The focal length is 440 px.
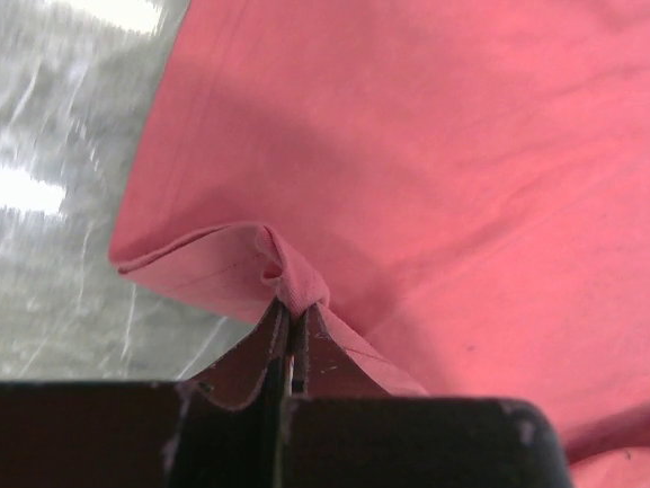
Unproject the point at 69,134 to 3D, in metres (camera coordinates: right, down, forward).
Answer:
(-0.102, -0.043, 0.173)

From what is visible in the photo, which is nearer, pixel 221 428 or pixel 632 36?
pixel 221 428

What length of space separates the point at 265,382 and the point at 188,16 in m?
0.16

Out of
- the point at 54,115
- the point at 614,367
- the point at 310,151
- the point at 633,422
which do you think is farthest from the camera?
the point at 633,422

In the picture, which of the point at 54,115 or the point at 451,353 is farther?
the point at 451,353

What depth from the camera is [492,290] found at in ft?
0.97

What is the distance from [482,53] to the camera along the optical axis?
0.23 meters

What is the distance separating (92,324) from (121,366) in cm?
2.8

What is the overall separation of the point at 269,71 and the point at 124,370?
16.1 cm

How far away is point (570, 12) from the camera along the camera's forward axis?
24.4 cm

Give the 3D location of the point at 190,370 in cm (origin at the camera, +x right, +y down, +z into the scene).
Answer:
(-7.2, 6.7, 23.2)

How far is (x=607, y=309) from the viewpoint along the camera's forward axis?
1.174 ft

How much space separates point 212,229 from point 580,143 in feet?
0.77

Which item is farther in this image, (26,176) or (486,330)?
(486,330)

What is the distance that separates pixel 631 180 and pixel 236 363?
0.33m

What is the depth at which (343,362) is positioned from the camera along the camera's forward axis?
90 mm

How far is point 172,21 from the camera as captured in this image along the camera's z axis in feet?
0.57

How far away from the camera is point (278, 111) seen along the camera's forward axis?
0.20 metres

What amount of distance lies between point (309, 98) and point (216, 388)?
0.16 meters

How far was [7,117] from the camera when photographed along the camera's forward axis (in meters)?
0.16

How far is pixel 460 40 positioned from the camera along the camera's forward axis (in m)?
0.22

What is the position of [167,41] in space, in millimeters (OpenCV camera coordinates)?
(-63, -81, 175)

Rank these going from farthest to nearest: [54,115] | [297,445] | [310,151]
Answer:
1. [310,151]
2. [54,115]
3. [297,445]
